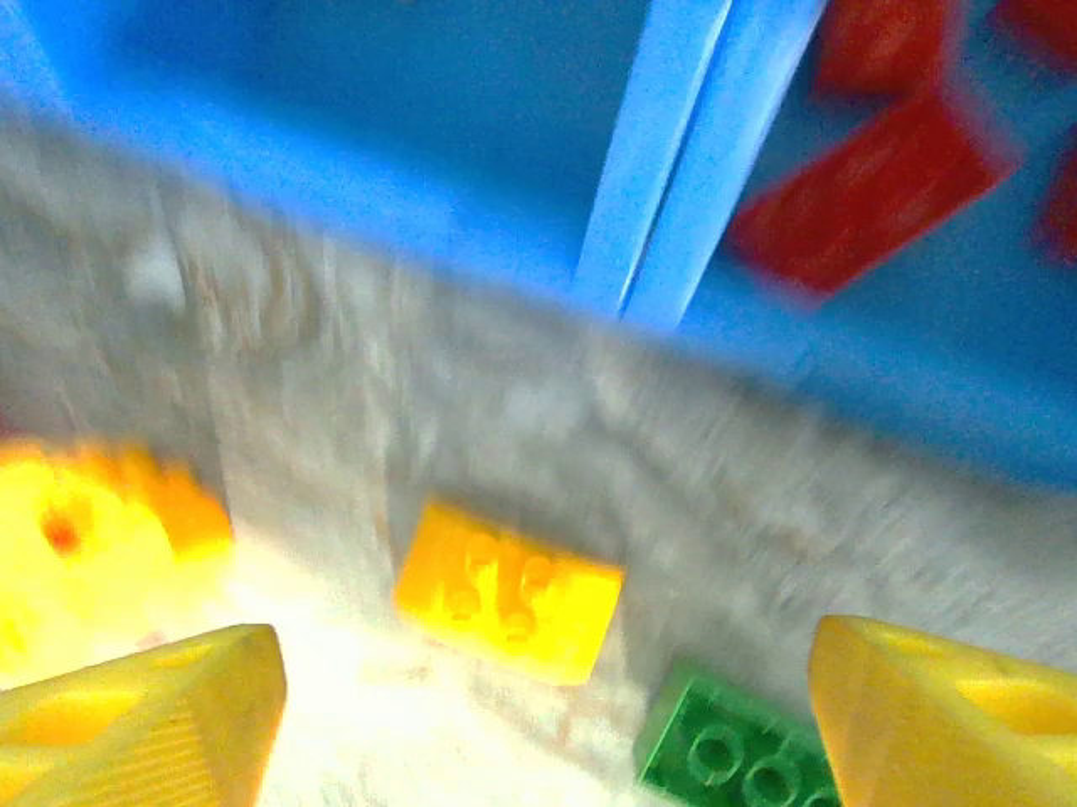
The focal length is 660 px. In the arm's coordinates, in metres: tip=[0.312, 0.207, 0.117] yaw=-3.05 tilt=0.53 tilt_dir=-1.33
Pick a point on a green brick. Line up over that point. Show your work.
Green brick: pixel (716, 747)
Where the gripper would land: (574, 554)
Gap right in the picture ≈ 0.037 m
Gap up in the picture ≈ -0.052 m
Picture right, in the arm's axes = (cos(yaw), sin(yaw)) = (cos(-3.05), sin(-3.05)) = (-0.996, -0.091)
Picture up, in the arm's axes = (-sin(yaw), cos(yaw)) = (0.091, -0.996)
Move = gap right × picture right + gap up × picture up = 0.037 × (-0.996, -0.091) + (-0.052) × (0.091, -0.996) = (-0.042, 0.048) m
Target = tip + move = (0.312, 0.207) + (-0.042, 0.048) = (0.270, 0.255) m
Distance to move = √((-0.042)² + 0.048²) = 0.064 m
Already lined up (within 0.02 m)? 0.064 ≥ 0.02, so no
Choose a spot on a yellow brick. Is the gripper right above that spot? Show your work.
Yellow brick: pixel (514, 601)
Where the gripper would land: (574, 554)
Gap right in the picture ≈ -0.016 m
Gap up in the picture ≈ -0.012 m
Picture right, in the arm's axes = (cos(yaw), sin(yaw)) = (cos(-3.05), sin(-3.05)) = (-0.996, -0.091)
Picture up, in the arm's axes = (-sin(yaw), cos(yaw)) = (0.091, -0.996)
Move = gap right × picture right + gap up × picture up = -0.016 × (-0.996, -0.091) + (-0.012) × (0.091, -0.996) = (0.015, 0.013) m
Target = tip + move = (0.312, 0.207) + (0.015, 0.013) = (0.327, 0.220) m
Distance to move = √(0.015² + 0.013²) = 0.01985 m
Lined up (within 0.02 m)? 0.01985 < 0.02, so yes
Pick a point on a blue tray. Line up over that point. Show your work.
Blue tray: pixel (960, 311)
Where the gripper would land: (574, 554)
Gap right in the picture ≈ 0.114 m
Gap up in the picture ≈ 0.068 m
Picture right, in the arm's axes = (cos(yaw), sin(yaw)) = (cos(-3.05), sin(-3.05)) = (-0.996, -0.091)
Picture up, in the arm's axes = (-sin(yaw), cos(yaw)) = (0.091, -0.996)
Move = gap right × picture right + gap up × picture up = 0.114 × (-0.996, -0.091) + 0.068 × (0.091, -0.996) = (-0.107, -0.078) m
Target = tip + move = (0.312, 0.207) + (-0.107, -0.078) = (0.205, 0.129) m
Distance to move = √((-0.107)² + (-0.078)²) = 0.132 m
Already lined up (within 0.02 m)? 0.132 ≥ 0.02, so no
